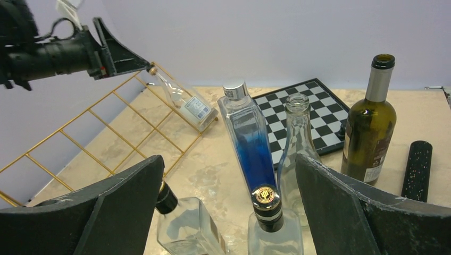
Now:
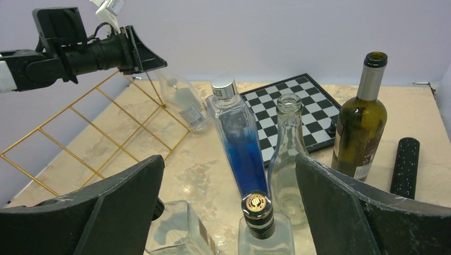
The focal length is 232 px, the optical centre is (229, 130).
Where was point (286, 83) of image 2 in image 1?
[296, 88]
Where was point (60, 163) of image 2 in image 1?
[78, 164]
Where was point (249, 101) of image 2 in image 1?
[259, 105]
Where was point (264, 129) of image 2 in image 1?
[273, 132]
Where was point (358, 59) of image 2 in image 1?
[365, 64]
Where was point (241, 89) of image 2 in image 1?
[252, 94]
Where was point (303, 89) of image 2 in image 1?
[313, 93]
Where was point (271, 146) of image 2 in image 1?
[281, 149]
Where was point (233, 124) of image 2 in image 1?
[244, 124]
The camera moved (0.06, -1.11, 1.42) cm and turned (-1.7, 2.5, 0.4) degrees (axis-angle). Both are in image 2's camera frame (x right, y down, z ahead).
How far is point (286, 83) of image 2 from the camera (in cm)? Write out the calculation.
Match in image 1: (296, 88)
Lens distortion: small
Corrected for the turn = (296, 88) rotated by (1.7, -2.5, -0.4) degrees = (285, 81)
Shift in y = 81 - 83 = -2 px, too small to triangulate
Depth ≈ 77.3 cm
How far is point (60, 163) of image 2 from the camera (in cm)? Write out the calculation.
Match in image 1: (78, 164)
Lens distortion: small
Corrected for the turn = (78, 164) rotated by (1.7, -2.5, -0.4) degrees = (64, 159)
Shift in x = 64 - 60 = 4 px, too small to triangulate
Depth ≈ 75.7 cm
